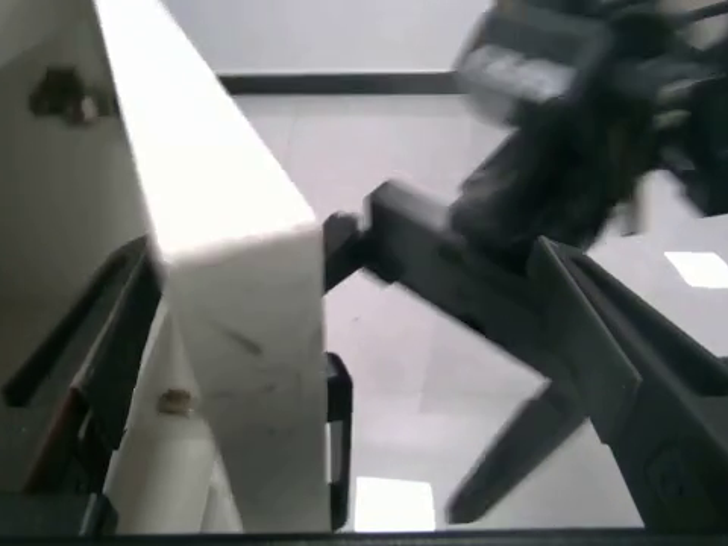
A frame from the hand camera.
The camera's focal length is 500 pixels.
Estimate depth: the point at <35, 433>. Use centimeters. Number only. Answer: 6.4
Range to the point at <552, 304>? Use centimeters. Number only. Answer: 11.7
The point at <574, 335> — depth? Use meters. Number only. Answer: 0.107
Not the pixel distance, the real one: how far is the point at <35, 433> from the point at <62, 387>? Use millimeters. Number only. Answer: 9
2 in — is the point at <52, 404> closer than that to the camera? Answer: No
